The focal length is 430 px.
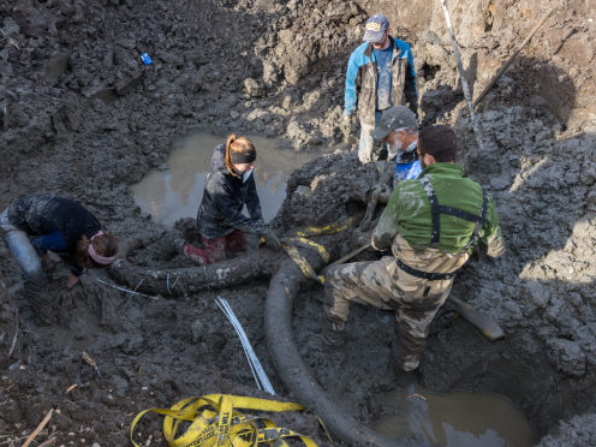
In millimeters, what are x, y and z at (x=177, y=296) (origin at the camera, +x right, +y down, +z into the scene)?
(-1162, 704, 4217)

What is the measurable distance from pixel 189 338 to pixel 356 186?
213 cm

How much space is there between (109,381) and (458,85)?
5637mm

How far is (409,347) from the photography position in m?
3.42

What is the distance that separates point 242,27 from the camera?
806cm

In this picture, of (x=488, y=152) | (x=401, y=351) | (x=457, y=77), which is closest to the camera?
(x=401, y=351)

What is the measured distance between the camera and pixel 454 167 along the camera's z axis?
2824mm

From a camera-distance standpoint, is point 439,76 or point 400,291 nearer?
point 400,291

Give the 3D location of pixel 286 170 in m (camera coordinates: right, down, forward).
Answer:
(-0.16, -0.78, 6.38)

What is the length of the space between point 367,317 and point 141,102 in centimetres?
521

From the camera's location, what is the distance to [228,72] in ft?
25.3

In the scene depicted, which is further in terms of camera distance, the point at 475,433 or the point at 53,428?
the point at 475,433

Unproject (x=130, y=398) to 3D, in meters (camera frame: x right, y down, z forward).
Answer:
(-0.97, 1.02, 2.54)

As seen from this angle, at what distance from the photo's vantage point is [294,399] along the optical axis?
3.12 metres

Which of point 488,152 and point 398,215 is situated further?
point 488,152

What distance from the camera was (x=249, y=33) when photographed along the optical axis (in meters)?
8.00

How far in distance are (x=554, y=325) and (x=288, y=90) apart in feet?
18.5

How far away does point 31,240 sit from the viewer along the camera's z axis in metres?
3.89

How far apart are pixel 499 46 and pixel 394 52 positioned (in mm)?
1568

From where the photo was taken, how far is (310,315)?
404 centimetres

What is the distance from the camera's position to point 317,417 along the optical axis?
294cm

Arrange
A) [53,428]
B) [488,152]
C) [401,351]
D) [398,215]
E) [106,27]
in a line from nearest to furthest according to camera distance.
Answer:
[53,428] < [398,215] < [401,351] < [488,152] < [106,27]

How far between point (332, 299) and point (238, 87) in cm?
525
